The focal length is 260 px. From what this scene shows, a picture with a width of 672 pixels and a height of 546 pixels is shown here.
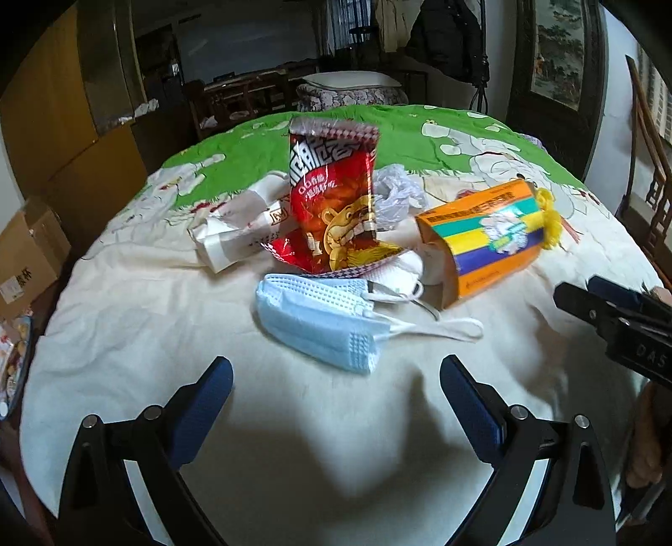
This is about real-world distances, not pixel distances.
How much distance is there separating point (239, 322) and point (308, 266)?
0.060m

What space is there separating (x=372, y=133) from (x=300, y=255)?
0.084 metres

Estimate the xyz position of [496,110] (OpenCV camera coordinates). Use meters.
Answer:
(1.080, -1.202, 1.209)

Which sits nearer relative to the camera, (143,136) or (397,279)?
(397,279)

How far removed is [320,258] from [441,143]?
0.349 m

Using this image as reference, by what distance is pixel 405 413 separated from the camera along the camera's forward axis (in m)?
0.116

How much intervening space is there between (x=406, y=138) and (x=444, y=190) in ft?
0.579

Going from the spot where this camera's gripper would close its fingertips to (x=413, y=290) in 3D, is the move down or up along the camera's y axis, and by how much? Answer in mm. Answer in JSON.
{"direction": "up", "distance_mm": 32}

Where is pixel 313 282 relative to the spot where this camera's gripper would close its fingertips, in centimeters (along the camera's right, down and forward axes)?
(-1.3, -3.7, 0.8)

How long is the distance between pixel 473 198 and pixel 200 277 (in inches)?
8.48

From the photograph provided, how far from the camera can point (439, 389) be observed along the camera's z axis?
0.121 metres

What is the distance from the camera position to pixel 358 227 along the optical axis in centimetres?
14.0

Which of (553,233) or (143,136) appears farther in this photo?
(143,136)

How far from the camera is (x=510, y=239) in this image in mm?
136

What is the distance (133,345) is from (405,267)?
0.668 feet

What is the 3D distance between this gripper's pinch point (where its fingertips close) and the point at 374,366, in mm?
22

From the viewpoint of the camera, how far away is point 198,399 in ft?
0.245

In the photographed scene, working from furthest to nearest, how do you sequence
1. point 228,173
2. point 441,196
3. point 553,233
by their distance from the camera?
point 228,173 > point 441,196 > point 553,233

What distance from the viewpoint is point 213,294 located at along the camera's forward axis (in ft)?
0.582

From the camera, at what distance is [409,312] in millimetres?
155

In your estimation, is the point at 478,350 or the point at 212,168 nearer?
the point at 478,350

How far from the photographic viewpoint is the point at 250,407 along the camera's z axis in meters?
0.123

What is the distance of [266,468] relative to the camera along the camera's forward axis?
101 mm

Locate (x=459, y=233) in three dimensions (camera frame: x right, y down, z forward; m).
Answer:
(0.070, -0.030, 0.135)

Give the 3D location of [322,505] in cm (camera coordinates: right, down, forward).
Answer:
(-0.7, 10.1, 8.8)

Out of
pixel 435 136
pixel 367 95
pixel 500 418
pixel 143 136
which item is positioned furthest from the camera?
pixel 367 95

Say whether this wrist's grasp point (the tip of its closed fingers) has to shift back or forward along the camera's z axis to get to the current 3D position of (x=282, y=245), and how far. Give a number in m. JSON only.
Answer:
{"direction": "forward", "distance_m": 0.026}
